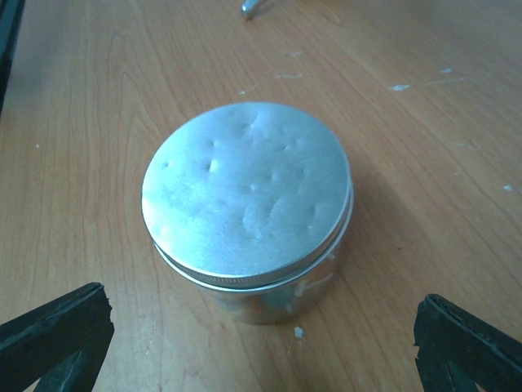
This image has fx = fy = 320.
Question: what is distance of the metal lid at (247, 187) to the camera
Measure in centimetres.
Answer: 12.2

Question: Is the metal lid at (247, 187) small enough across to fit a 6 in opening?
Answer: Yes.

